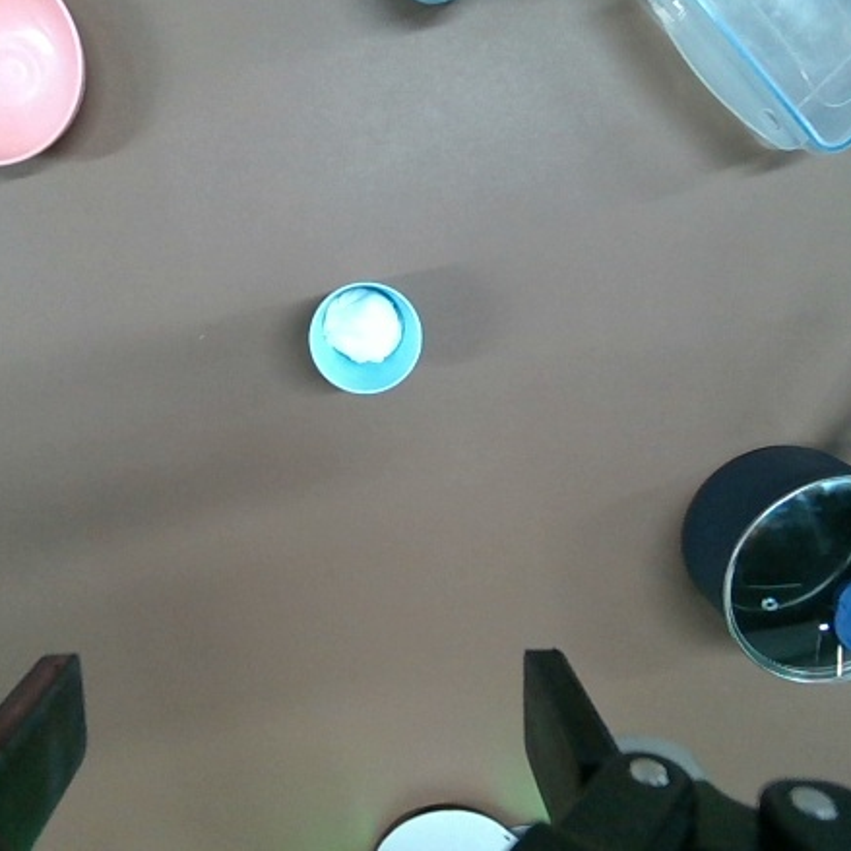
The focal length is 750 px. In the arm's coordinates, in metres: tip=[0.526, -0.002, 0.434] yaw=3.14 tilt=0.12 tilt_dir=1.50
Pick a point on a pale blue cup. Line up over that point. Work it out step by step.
Pale blue cup: at (365, 336)
Going straight down, the gripper lands at: (339, 338)
Offset right in the image ≈ 0.020 m
Offset up in the image ≈ 0.002 m
Image right, in the arm's axes = (cos(yaw), sin(yaw)) = (cos(3.14), sin(3.14)) = (-1.000, 0.002)
Image up, in the arm's axes = (-sin(yaw), cos(yaw)) = (-0.002, -1.000)
Move = offset right * image right + offset up * image up = 0.020 * (-1.000, 0.002) + 0.002 * (-0.002, -1.000) = (-0.020, -0.002) m
New position = tip + move = (0.526, -0.002) + (-0.020, -0.002) = (0.506, -0.004) m
Length of the move = sqrt((-0.020)^2 + (-0.002)^2) = 0.02010 m
Lined up to begin with (within 0.02 m)? 0.02010 >= 0.02, so no
